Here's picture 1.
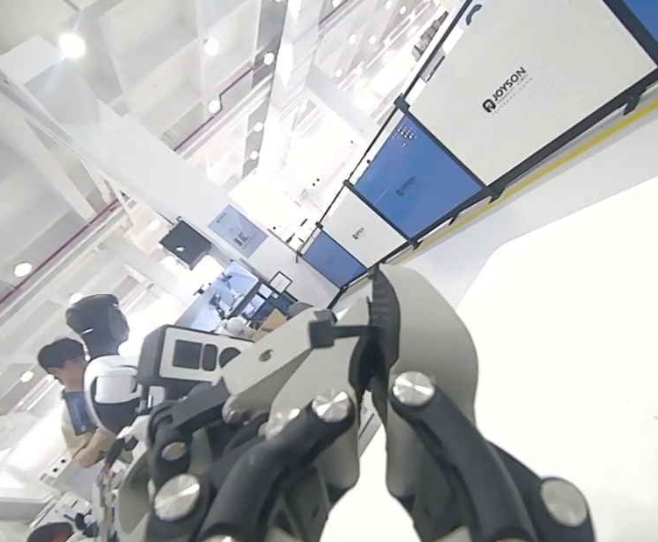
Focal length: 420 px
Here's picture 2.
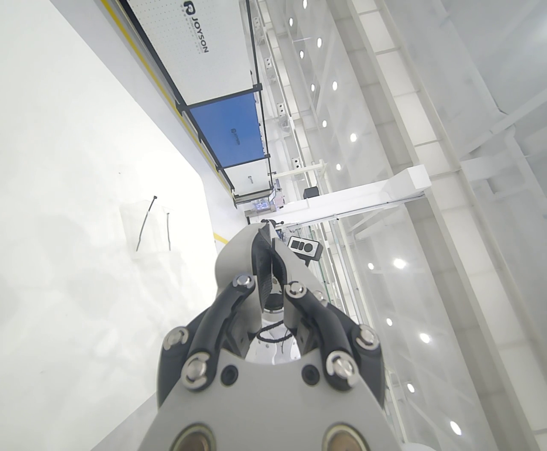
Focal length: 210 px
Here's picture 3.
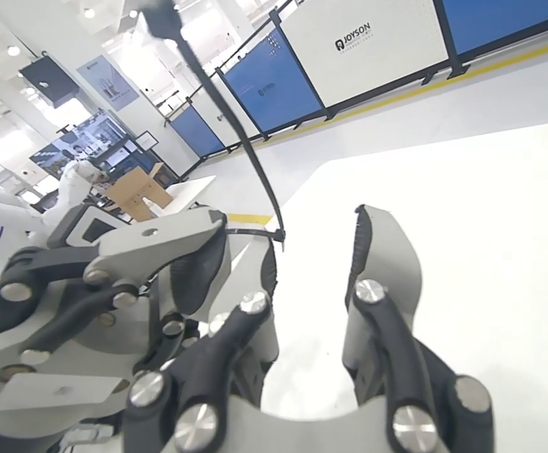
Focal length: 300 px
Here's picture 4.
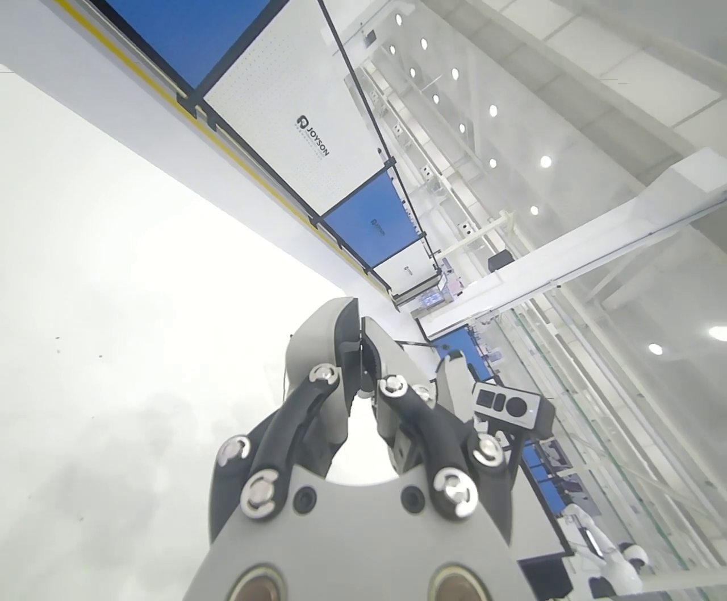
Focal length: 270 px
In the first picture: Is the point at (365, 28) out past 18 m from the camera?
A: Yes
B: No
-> B
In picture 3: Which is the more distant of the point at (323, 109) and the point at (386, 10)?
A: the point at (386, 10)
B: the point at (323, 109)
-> B
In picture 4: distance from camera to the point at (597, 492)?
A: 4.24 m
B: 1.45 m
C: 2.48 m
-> A
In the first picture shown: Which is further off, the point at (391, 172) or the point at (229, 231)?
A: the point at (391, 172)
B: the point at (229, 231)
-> B
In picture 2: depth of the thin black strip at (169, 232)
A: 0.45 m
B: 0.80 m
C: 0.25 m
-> A
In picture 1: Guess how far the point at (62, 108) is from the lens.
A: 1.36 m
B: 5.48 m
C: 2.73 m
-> B
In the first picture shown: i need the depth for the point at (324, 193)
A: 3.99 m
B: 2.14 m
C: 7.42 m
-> C
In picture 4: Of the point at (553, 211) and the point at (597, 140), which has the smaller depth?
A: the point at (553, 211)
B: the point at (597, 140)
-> B
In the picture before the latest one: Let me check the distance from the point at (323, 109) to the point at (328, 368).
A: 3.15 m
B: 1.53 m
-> A
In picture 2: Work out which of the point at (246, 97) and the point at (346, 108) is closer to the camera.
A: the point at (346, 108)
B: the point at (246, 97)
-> B
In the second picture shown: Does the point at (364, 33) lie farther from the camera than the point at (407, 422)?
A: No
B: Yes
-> A
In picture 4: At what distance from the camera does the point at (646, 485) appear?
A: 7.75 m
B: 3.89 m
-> B
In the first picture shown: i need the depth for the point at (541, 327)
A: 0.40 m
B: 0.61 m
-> A
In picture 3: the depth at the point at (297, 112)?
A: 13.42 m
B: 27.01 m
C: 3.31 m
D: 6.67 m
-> C
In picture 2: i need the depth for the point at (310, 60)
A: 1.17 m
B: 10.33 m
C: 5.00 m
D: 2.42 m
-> C
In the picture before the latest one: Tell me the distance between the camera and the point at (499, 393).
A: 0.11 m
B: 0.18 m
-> B
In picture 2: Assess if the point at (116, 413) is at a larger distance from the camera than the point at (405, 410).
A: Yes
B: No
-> B
